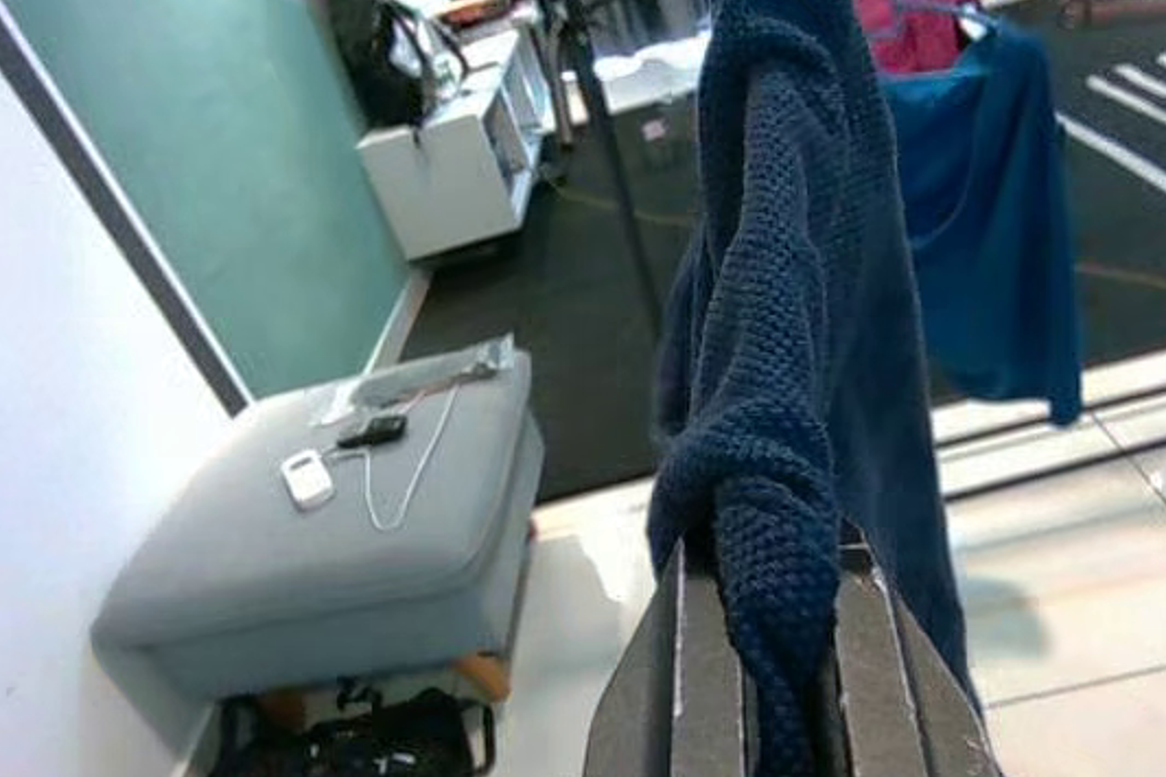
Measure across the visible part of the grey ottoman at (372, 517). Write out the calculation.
Physical size ≈ 52.7 cm
Opposite edges: (138, 551), (534, 494)
Size in the image = √((534 − 138)² + (551 − 494)²) = 400 px
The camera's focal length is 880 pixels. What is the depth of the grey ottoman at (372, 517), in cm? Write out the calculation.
Distance from the camera = focal length × physical size ÷ size in the image = 880 × 52.7 ÷ 400 = 115.9 cm
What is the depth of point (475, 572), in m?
1.060
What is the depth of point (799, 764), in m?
0.072
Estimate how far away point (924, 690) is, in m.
0.072
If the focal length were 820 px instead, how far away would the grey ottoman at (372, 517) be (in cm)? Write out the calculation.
Distance from the camera = focal length × physical size ÷ size in the image = 820 × 52.7 ÷ 400 = 108.0 cm
